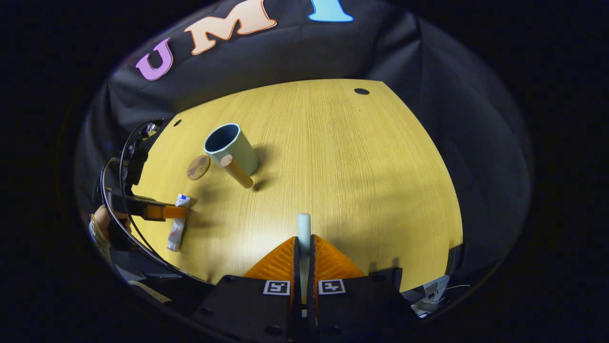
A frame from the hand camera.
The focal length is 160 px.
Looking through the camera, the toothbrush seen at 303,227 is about 13 cm away.
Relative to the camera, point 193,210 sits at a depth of 26 cm.
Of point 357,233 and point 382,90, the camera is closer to point 357,233.
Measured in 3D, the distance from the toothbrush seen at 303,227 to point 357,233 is 13 cm.
